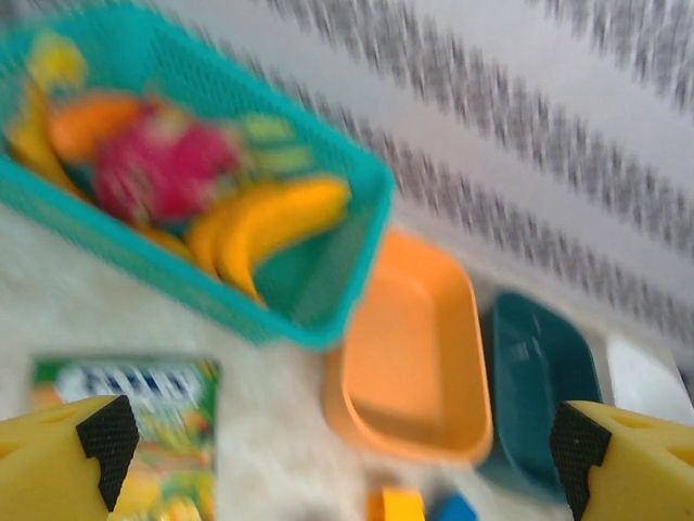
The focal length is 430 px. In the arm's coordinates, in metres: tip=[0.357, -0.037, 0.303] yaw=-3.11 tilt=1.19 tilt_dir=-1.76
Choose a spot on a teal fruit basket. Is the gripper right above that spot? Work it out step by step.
Teal fruit basket: at (325, 309)
Going straight down, the gripper lands: below the image
Offset right in the image: about 0.091 m
Offset up in the image: about 0.168 m
Image right, in the arm's axes = (cos(yaw), sin(yaw)) = (cos(-3.11), sin(-3.11)) = (-1.000, -0.032)
Image up, in the arm's axes = (-sin(yaw), cos(yaw)) = (0.032, -1.000)
Move = offset right * image right + offset up * image up = 0.091 * (-1.000, -0.032) + 0.168 * (0.032, -1.000) = (-0.086, -0.171) m
New position = tip + move = (0.357, -0.037) + (-0.086, -0.171) = (0.271, -0.208) m
Length of the move = sqrt((-0.086)^2 + (-0.171)^2) = 0.191 m
Lined up (within 0.02 m)? 0.191 >= 0.02, so no
